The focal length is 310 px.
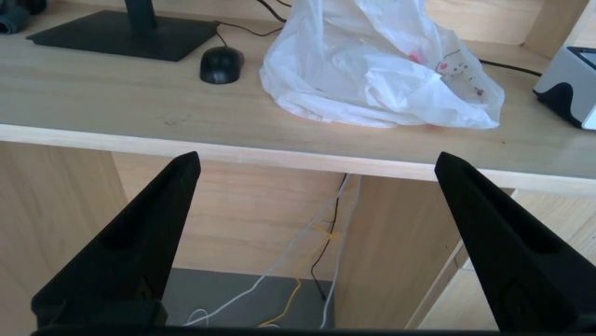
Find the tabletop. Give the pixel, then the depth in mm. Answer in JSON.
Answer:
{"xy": [140, 103], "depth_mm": 319}

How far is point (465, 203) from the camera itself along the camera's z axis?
10.3cm

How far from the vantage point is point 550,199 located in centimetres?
26.0

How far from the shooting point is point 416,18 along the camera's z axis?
1.342ft

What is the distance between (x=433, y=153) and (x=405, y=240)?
265 millimetres

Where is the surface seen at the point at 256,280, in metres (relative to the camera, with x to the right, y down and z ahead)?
(-0.125, 0.378, 1.085)

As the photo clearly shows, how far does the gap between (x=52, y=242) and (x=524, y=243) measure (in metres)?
0.86

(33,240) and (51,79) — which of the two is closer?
(51,79)

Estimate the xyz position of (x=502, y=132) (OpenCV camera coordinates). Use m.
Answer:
(0.224, -0.046, 0.311)

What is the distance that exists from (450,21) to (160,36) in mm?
560

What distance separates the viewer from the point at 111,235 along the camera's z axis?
0.08m

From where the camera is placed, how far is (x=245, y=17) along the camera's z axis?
1.958 ft

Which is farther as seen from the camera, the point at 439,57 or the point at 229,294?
the point at 229,294

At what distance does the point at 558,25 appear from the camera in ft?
1.76

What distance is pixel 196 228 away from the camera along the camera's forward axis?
1.00 meters

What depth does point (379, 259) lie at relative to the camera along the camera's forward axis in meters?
0.62

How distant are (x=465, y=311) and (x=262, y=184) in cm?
59.5

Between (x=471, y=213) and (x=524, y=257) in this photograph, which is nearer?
(x=524, y=257)
